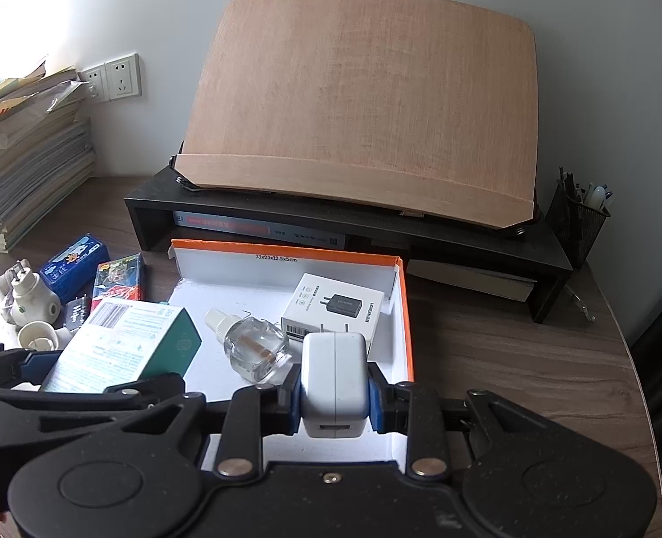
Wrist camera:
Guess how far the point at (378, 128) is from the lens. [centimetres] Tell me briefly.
From the viewpoint of this photo, the point at (378, 128) is 30.9 cm away.
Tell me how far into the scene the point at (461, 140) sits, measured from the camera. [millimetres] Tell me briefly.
From the viewpoint of this photo, the point at (461, 140) is 296 mm away.
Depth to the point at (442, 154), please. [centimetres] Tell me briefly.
The point at (442, 154) appears at a camera distance of 30.1 cm.
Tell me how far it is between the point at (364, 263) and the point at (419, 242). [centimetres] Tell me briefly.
From the point at (364, 263) to the point at (419, 242) it is 5.3 cm.
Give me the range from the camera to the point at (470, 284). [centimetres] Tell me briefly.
From where the picture was taken, the point at (470, 284) is about 33.0 cm away.
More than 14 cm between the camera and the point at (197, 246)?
Yes.
